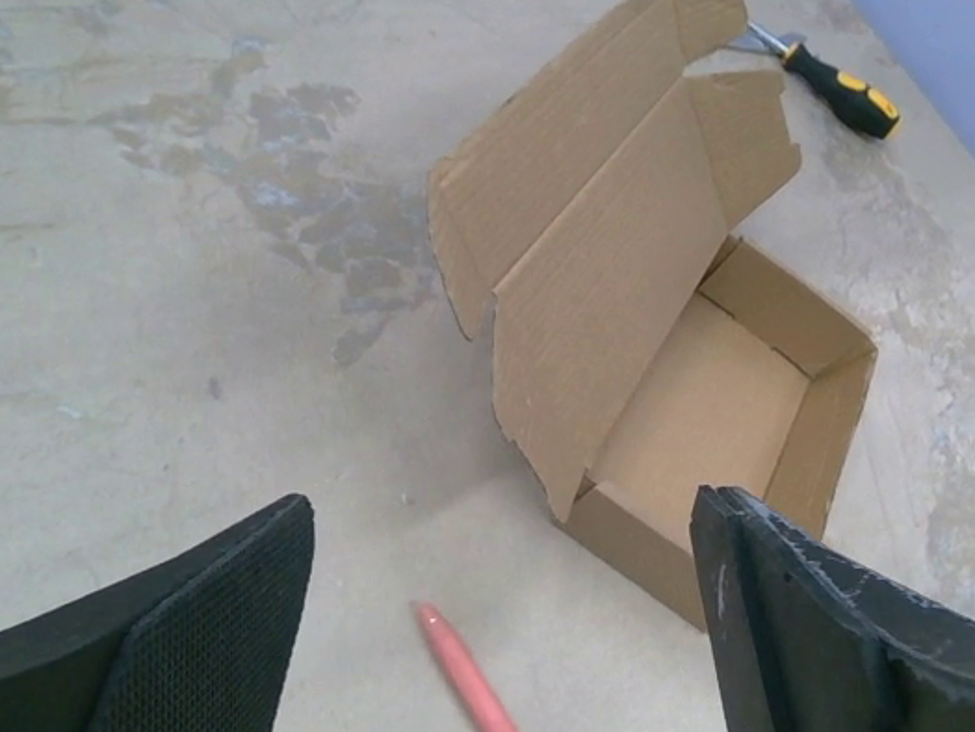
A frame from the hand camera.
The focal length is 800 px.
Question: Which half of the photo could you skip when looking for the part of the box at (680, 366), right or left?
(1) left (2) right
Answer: (1) left

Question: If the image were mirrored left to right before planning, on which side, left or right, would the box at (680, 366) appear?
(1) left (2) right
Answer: (1) left

